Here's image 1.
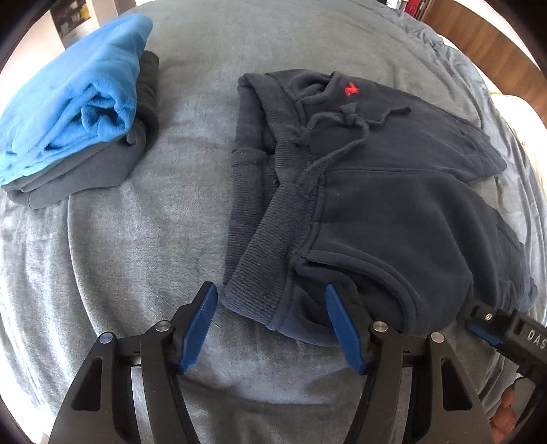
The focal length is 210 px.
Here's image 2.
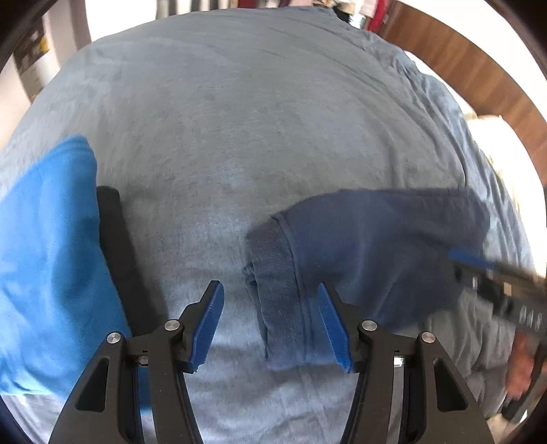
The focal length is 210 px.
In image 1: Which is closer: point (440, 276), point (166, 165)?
point (440, 276)
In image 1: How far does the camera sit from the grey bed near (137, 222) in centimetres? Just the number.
13.5
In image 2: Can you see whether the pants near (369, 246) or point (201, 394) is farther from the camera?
pants near (369, 246)
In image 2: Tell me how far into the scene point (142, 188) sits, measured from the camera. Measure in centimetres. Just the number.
20.0
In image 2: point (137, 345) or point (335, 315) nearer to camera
point (137, 345)
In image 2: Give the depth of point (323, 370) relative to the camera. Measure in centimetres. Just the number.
16.1
